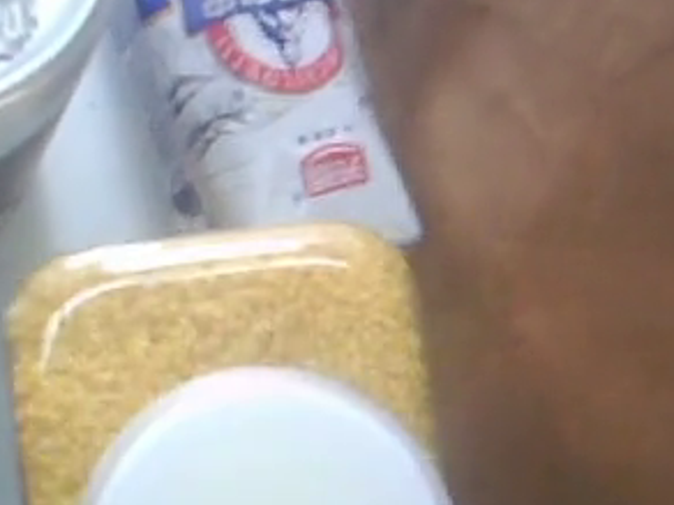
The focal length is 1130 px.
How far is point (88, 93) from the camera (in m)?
0.291
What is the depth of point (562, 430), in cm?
22.6
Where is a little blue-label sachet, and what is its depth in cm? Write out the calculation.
Position in the image: (248, 40)
Opposite edges: (140, 72), (345, 16)
Size in pixels = sqrt((345 - 140)^2 + (72 - 16)^2) = 213 px
Physical size ≈ 4.9 cm
Depth = focal length * physical size / size in pixels = 1130 * 4.9 / 213 = 26.0 cm
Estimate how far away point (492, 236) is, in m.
0.247
